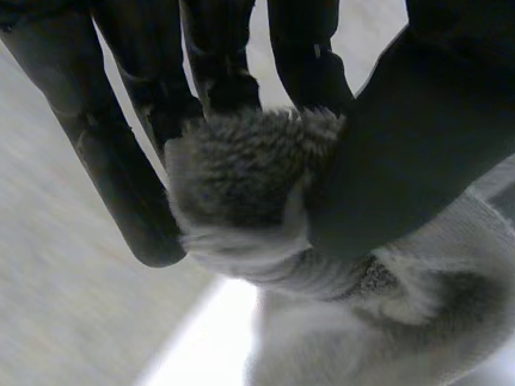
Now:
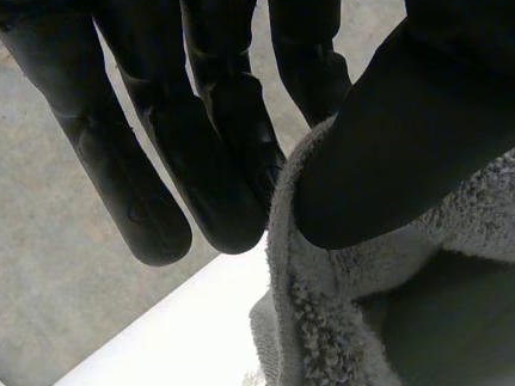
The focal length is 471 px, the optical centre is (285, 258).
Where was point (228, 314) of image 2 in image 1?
out of view
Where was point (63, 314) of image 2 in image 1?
out of view
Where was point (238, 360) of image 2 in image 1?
out of view
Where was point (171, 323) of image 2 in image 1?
out of view
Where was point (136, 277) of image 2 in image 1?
out of view
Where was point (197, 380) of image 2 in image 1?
out of view
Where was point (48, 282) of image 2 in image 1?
out of view
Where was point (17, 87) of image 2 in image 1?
out of view
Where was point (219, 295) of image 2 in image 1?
out of view
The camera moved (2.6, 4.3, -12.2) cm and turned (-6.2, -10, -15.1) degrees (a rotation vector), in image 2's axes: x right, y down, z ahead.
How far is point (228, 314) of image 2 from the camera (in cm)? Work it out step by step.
Same point in image 1: out of view, so can't triangulate
Estimated depth ≈ 61.3 cm
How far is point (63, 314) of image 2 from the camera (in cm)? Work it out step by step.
Same point in image 1: out of view, so can't triangulate
Estimated depth ≈ 72.8 cm
